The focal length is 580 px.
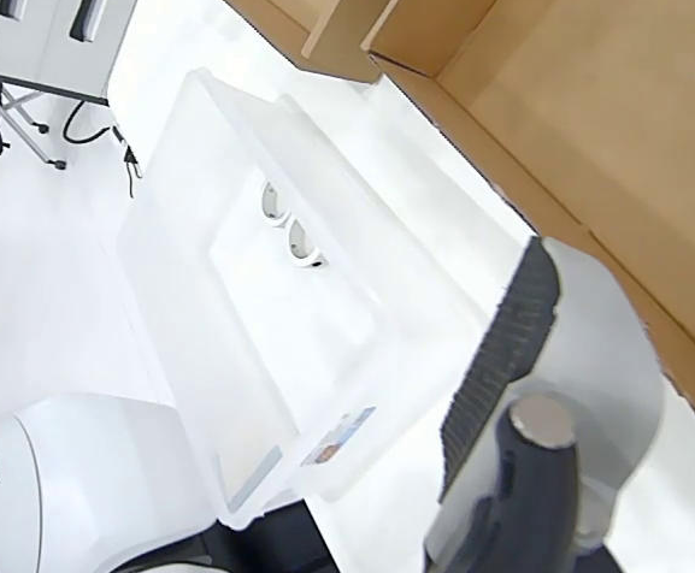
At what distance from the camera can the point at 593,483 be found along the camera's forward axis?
83 mm

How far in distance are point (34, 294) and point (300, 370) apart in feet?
9.422

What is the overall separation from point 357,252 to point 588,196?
12.7 cm

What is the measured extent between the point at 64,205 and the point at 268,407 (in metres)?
2.589

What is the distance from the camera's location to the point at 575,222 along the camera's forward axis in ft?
1.057

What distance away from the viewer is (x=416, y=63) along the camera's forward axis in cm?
37.0

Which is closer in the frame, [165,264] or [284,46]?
[284,46]

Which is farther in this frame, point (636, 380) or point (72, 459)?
point (72, 459)

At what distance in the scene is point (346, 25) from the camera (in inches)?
15.00

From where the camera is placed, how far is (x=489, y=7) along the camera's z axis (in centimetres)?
36.5

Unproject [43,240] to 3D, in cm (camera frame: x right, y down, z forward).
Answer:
(-160.6, -23.2, 279.4)

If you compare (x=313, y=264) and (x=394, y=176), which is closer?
(x=394, y=176)

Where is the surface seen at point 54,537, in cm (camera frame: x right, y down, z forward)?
(-23.9, 20.7, 43.9)

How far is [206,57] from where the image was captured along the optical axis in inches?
23.81

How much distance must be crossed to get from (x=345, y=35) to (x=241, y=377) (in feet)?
0.927

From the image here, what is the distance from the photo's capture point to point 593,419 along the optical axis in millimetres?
83

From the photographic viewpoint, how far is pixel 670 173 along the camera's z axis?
0.972 ft

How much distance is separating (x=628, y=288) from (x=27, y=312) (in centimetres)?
321.5

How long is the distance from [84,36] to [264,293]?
76.1 cm

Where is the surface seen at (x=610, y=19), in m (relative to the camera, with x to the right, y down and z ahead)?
(0.137, -0.141, 0.318)

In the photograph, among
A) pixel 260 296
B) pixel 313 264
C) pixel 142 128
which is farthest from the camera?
pixel 142 128

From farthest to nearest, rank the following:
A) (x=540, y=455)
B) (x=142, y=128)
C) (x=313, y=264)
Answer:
1. (x=142, y=128)
2. (x=313, y=264)
3. (x=540, y=455)

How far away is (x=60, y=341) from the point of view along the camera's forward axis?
254.4 centimetres
